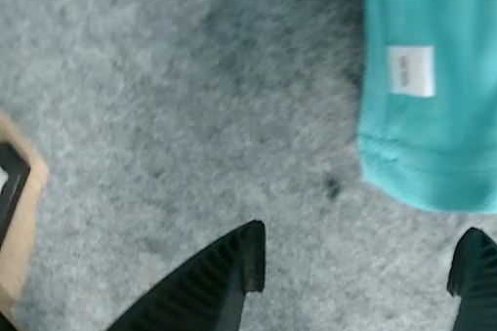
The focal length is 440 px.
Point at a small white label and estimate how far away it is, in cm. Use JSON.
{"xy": [410, 71], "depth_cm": 15.5}
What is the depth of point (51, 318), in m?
0.18
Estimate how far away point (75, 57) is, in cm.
15.9
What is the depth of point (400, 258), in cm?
17.6
